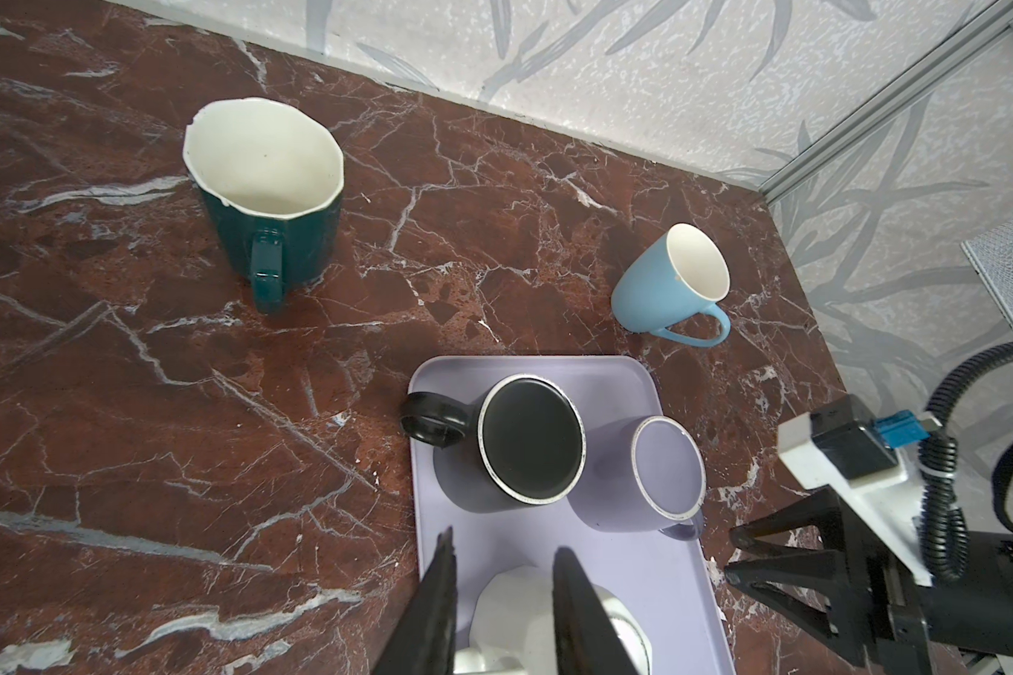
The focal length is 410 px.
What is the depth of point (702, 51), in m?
0.54
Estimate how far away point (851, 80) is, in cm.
62.8
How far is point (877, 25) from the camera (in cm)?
55.3
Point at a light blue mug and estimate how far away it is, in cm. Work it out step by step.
Location: (674, 285)
Edge pixels: (627, 270), (726, 293)
Apparent span = √((726 - 627)² + (293 - 270)²) = 102 px
True span ≈ 10.0 cm
Distance = focal length × true span / apparent span = 410 × 10.0 / 102 = 40.2 cm
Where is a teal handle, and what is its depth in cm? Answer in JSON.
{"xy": [267, 285], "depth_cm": 23.5}
